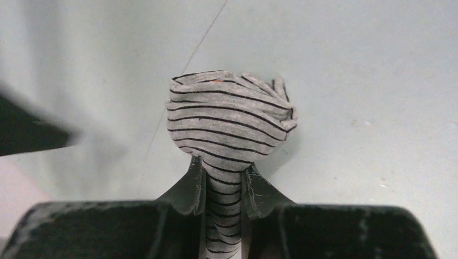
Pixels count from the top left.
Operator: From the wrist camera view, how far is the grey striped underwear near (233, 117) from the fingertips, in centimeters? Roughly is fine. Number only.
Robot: 5
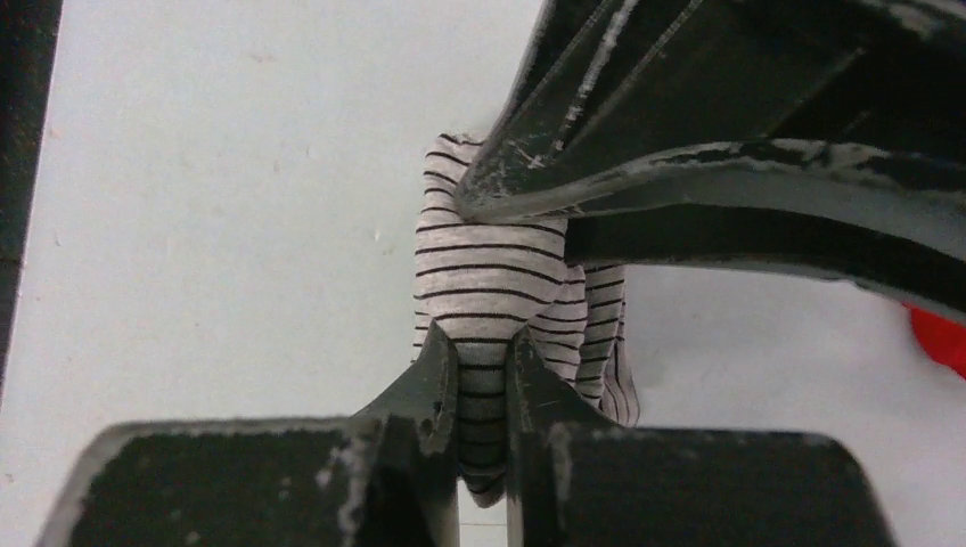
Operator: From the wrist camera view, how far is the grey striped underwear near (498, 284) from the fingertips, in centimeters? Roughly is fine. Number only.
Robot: 3
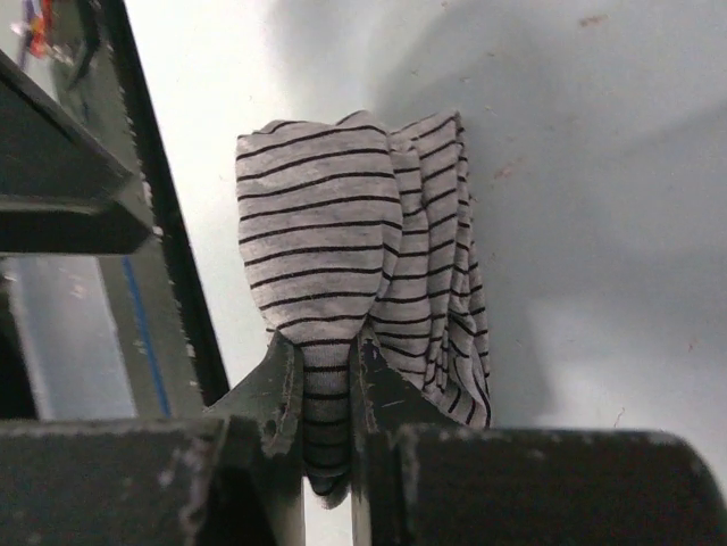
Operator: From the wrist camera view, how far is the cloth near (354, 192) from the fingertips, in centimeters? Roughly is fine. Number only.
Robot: 5
